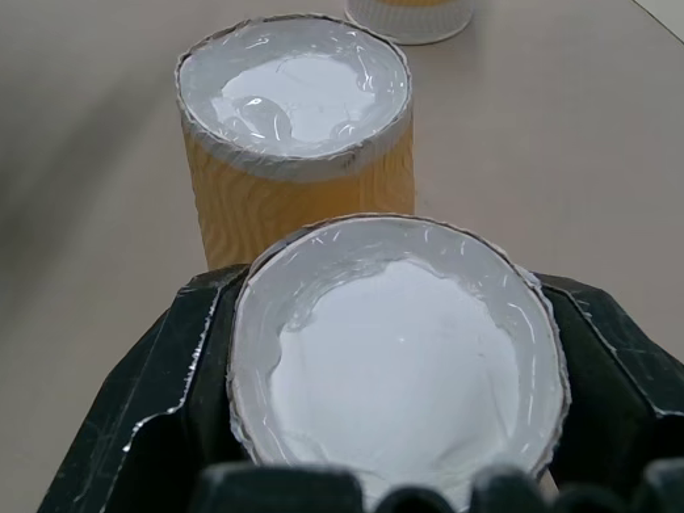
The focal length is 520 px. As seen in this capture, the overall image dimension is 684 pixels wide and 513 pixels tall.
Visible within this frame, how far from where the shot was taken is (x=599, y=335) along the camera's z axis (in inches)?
2.69

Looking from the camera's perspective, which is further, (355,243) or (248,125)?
(248,125)

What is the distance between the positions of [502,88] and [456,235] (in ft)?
0.689

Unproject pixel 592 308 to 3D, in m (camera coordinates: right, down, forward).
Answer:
(0.035, 0.007, 0.073)

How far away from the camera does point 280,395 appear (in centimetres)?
6.4

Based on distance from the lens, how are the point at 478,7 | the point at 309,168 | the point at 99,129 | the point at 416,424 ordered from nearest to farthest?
the point at 416,424
the point at 309,168
the point at 99,129
the point at 478,7

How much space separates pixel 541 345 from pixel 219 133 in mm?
74

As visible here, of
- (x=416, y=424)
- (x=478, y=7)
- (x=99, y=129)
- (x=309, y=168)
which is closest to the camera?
(x=416, y=424)

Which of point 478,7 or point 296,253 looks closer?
point 296,253

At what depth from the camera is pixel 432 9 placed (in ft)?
0.849

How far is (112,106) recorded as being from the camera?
248mm

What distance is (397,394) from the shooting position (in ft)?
0.223

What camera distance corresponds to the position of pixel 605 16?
303 mm

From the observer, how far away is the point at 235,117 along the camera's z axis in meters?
0.109

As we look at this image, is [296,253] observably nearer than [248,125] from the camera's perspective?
Yes

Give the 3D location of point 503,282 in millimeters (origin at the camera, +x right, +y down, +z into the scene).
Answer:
(23, 4, 75)

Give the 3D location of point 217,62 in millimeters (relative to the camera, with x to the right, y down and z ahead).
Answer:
(-28, -44, 117)

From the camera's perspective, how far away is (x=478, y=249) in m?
0.078

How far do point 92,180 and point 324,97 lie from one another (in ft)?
0.487

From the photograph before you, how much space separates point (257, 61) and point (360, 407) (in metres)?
0.086

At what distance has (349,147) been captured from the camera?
10.2cm

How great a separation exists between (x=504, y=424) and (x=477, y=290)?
0.019m

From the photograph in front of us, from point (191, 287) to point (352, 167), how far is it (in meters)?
0.043
